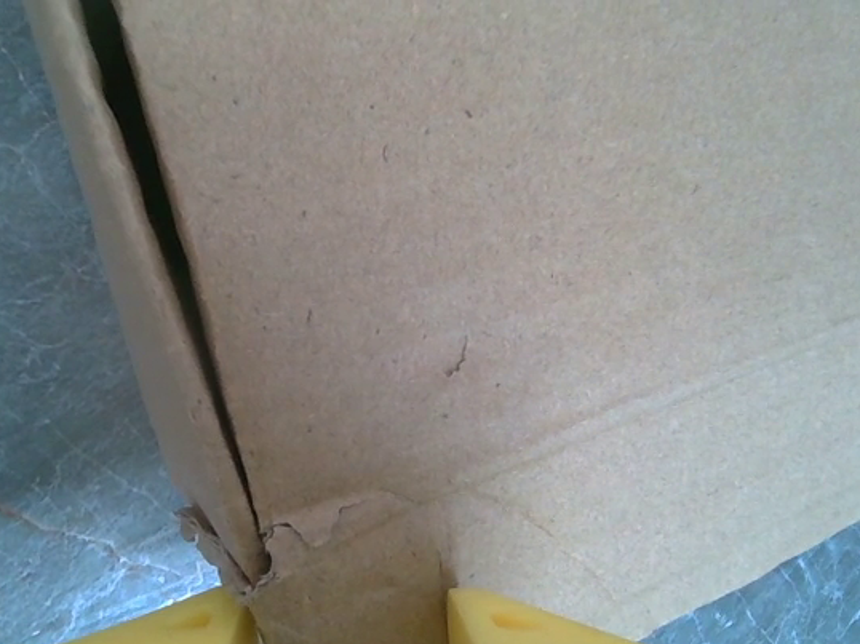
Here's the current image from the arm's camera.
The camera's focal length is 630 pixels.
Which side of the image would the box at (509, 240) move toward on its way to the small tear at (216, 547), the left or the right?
left
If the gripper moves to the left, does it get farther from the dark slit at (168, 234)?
nope
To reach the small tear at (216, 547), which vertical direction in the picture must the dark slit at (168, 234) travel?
down
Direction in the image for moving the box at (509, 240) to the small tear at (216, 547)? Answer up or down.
down
